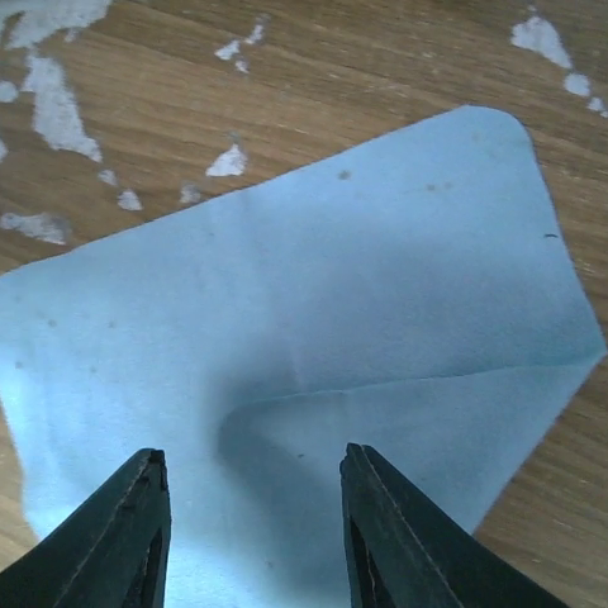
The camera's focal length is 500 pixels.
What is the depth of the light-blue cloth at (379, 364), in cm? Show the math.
Physical size: about 13.6 cm
Endpoints: (25, 494), (582, 291)
Apparent size = sqrt((582 - 25)^2 + (494 - 291)^2) = 593 px
Distance from the camera = focal length * physical size / apparent size = 500 * 13.6 / 593 = 11.5 cm
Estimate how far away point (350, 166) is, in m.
0.109
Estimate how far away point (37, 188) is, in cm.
12.3
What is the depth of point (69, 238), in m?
0.121
